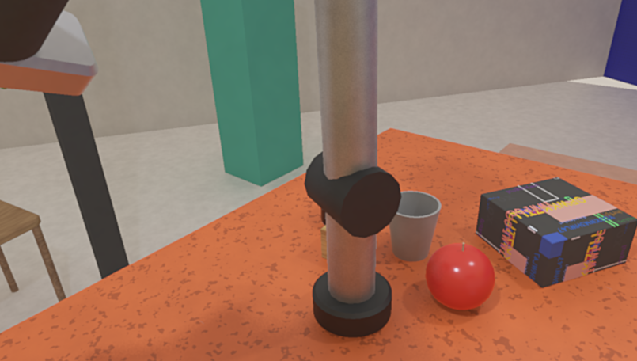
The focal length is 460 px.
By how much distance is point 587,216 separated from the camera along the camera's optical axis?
0.584 m

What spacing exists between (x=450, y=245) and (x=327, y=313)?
0.538 ft

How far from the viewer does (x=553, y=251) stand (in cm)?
54.2

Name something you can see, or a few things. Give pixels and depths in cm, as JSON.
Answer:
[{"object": "box", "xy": [555, 230], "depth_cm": 55.8}, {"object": "cup", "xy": [414, 229], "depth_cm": 59.1}]

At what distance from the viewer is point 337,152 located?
426 mm

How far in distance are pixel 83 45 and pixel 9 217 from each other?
1.620m

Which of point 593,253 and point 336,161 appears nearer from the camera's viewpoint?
point 336,161

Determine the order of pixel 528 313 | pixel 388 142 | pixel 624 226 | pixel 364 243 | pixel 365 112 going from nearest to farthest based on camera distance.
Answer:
pixel 365 112, pixel 364 243, pixel 528 313, pixel 624 226, pixel 388 142

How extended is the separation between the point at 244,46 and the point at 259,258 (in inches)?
75.64

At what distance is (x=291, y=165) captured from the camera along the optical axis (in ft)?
9.458

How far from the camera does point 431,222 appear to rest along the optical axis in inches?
23.34

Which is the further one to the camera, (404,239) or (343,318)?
(404,239)

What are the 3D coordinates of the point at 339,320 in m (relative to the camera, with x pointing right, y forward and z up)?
(0.022, 0.493, -0.150)

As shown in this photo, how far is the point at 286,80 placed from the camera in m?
2.645

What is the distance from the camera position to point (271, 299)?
0.567 meters

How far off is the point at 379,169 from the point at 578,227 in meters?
0.294

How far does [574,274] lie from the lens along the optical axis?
57.6 centimetres

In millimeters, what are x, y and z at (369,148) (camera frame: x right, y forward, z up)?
(48, 428, 30)
